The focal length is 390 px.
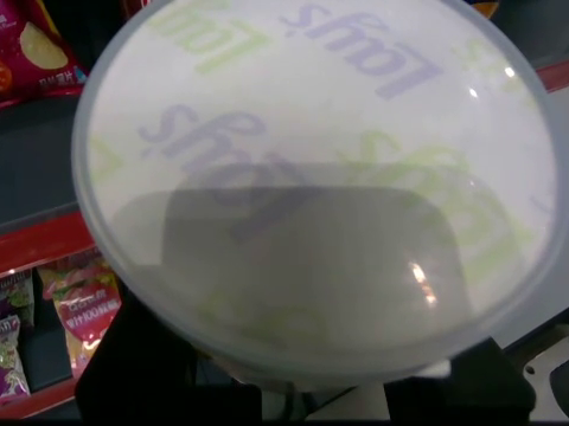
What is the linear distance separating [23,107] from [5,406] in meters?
0.490

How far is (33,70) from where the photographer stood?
1.320 ft

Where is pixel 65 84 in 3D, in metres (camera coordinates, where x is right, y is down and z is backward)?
(-0.256, -0.151, -0.432)

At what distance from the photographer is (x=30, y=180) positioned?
35.7 cm

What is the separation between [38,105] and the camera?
42.8 cm

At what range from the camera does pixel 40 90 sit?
1.387 feet

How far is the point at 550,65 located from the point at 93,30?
1.973ft

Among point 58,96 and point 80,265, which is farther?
point 80,265

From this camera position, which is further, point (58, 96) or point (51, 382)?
point (51, 382)

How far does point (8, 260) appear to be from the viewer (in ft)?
1.044

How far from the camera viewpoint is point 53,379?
619 mm

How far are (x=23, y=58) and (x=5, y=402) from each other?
54.3cm

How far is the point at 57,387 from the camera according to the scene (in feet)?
2.010

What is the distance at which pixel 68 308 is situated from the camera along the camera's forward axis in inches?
25.69

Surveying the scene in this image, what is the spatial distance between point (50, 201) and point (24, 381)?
44.5 cm

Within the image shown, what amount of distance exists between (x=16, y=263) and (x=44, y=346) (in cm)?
41.8

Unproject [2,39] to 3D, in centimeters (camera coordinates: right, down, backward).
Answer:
(-29.1, -18.0, -37.6)

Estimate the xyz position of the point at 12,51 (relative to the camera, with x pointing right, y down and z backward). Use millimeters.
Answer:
(-287, -171, -384)

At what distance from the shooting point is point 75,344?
0.643 meters

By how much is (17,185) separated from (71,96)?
14.3cm
